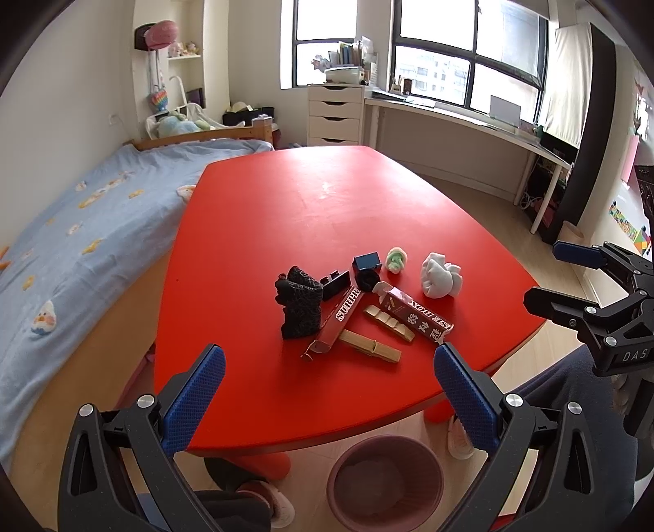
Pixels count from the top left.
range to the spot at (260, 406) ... 184 mm
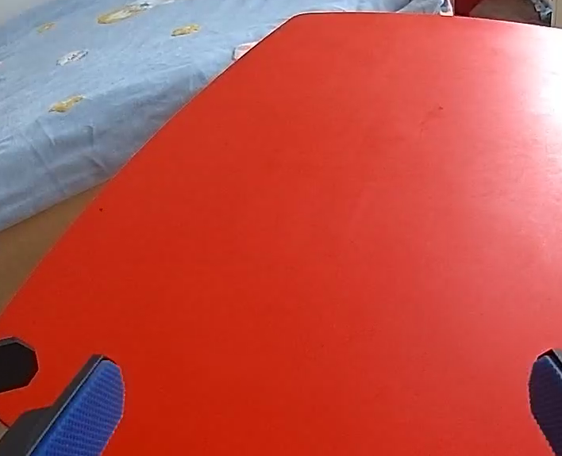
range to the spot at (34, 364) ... 143 mm
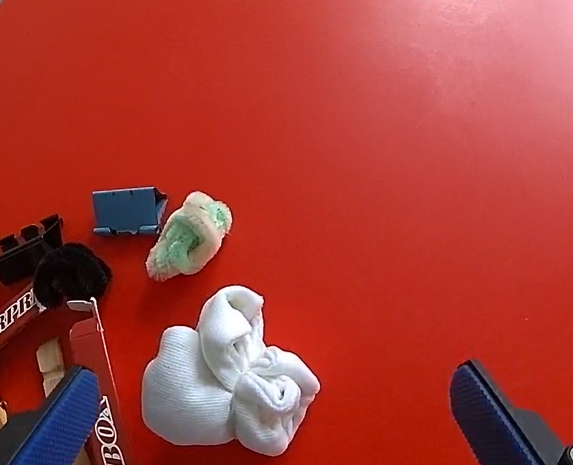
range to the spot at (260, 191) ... 179 mm
